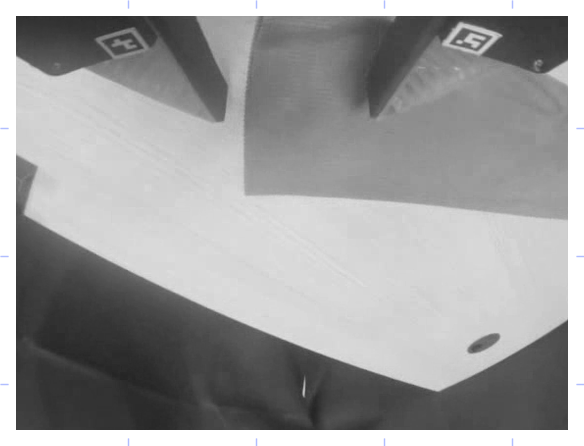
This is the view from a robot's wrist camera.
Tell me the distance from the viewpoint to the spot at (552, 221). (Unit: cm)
22.4 cm.
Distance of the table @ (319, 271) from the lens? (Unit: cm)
24.5 cm.
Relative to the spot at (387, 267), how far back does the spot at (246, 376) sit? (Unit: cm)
26.9 cm.
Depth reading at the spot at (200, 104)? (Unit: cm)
12.8 cm.
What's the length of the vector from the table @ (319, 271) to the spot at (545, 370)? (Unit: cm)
49.4 cm.
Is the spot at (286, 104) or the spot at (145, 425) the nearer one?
The spot at (286, 104).
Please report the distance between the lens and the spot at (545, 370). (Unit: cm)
35.1 cm.
